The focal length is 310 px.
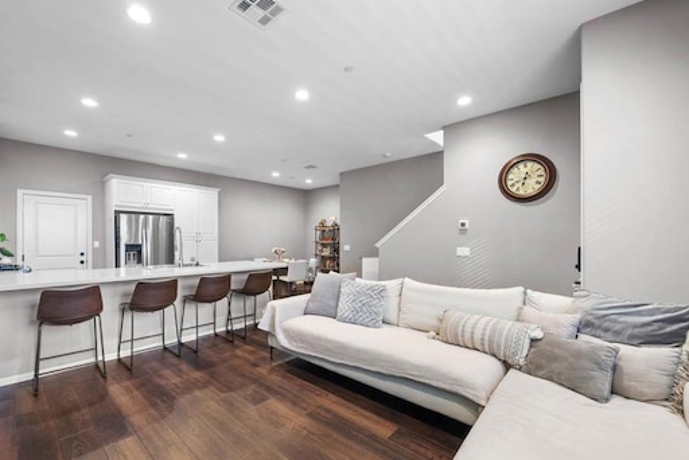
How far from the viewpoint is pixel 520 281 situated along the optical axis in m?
3.73

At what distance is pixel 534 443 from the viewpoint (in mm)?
1242

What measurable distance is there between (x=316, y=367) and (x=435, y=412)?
1203 mm

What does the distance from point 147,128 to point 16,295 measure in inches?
99.6

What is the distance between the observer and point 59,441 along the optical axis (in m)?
1.75

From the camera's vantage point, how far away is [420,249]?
439 centimetres

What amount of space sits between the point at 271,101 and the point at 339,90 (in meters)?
0.77

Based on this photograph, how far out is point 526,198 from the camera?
3687mm

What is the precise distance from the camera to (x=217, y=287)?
344 centimetres

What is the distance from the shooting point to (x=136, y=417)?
203 centimetres

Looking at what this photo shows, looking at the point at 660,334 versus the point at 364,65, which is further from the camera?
the point at 364,65

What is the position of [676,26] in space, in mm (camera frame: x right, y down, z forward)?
(2128, -1304, 2210)

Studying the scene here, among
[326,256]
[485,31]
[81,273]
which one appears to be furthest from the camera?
[326,256]

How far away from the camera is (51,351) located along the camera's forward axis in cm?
266

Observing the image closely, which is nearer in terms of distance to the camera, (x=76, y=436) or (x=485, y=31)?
(x=76, y=436)

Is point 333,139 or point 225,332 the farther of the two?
point 333,139

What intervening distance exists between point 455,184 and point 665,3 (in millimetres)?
2259

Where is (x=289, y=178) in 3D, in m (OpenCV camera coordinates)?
(-1.36, -1.23, 7.52)

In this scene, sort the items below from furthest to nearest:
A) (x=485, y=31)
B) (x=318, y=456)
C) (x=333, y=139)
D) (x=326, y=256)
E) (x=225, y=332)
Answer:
(x=326, y=256) > (x=333, y=139) > (x=225, y=332) > (x=485, y=31) > (x=318, y=456)

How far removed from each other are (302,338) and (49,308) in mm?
2102

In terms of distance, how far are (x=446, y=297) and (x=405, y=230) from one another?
75.7 inches

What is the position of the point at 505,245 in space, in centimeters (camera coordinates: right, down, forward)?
(190, 20, 381)

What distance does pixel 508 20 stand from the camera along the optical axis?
7.81 ft
